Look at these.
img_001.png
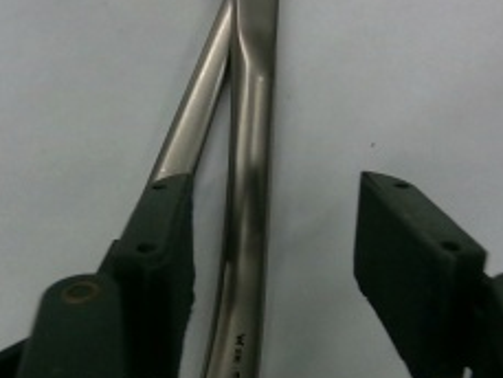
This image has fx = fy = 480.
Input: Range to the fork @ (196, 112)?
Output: ~122 mm
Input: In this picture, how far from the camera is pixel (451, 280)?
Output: ~71 mm
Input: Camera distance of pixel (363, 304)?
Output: ~132 mm
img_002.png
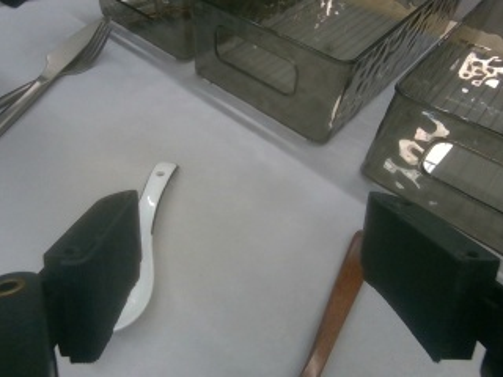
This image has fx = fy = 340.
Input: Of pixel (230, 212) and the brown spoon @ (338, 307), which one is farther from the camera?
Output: Pixel (230, 212)
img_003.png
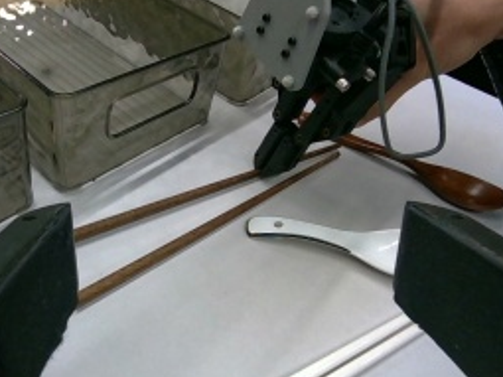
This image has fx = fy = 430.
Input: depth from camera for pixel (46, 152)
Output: ~254 mm
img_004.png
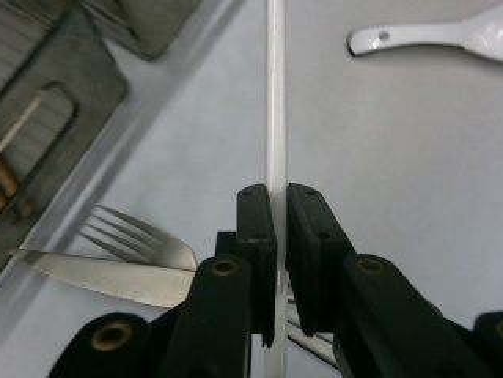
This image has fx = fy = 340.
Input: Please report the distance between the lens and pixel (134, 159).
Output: ~199 mm
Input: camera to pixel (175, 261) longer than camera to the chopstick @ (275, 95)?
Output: Yes
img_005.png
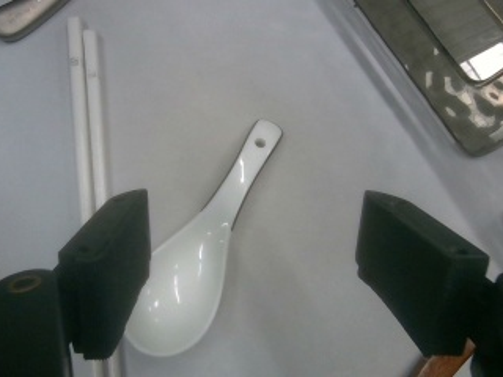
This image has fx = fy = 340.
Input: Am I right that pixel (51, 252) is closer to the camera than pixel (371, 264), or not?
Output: No
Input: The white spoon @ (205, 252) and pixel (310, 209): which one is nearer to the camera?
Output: The white spoon @ (205, 252)
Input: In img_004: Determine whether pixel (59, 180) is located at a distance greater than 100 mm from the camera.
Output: Yes
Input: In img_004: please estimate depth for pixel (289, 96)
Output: ~210 mm
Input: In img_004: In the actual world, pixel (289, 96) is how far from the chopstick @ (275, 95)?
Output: ~128 mm
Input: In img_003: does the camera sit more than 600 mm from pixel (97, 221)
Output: No
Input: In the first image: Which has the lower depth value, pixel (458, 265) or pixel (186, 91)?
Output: Pixel (458, 265)
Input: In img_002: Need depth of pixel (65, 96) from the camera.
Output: ~303 mm
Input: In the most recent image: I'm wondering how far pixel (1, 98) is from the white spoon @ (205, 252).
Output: ~145 mm
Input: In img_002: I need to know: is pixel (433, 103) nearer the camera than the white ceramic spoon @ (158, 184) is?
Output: No
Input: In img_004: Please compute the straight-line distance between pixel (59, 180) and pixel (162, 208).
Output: ~59 mm
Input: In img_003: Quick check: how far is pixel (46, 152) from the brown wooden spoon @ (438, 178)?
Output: ~304 mm
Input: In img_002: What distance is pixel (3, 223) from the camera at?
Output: ~219 mm
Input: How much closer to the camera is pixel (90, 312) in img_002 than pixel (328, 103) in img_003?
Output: 211 mm
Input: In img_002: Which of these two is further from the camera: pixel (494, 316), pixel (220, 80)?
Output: Pixel (220, 80)
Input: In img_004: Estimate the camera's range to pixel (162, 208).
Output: ~194 mm
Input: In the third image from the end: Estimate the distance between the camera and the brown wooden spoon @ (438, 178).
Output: ~370 mm
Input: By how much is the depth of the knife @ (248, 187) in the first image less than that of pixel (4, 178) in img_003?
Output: 98 mm
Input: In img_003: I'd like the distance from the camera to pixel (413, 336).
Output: ~264 mm
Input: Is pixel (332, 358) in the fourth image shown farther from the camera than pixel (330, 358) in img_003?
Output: No
